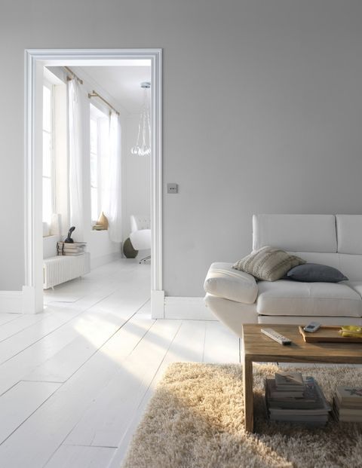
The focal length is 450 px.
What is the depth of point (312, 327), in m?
1.995
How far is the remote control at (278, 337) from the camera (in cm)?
192.4
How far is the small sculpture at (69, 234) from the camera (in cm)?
577.7
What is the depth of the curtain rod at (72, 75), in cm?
592.6
